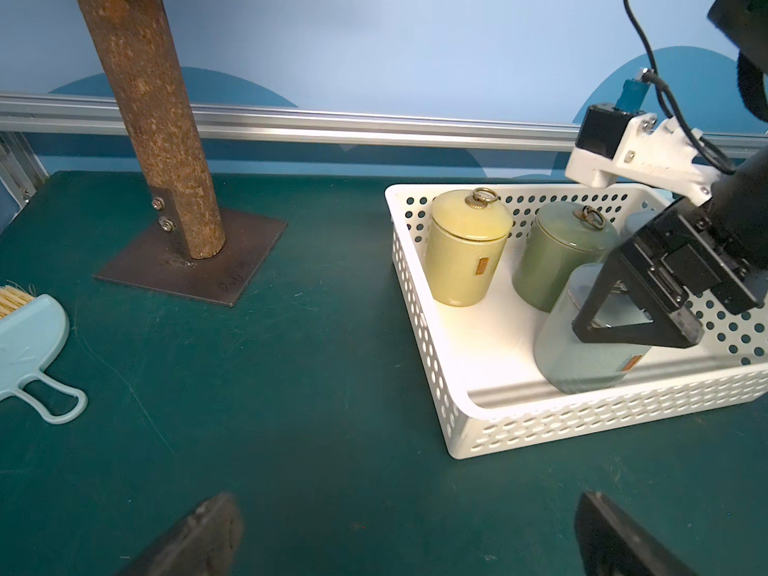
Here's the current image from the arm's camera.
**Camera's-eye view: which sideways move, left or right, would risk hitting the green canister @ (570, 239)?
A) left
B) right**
B) right

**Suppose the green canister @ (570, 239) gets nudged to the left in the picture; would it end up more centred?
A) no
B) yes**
B) yes

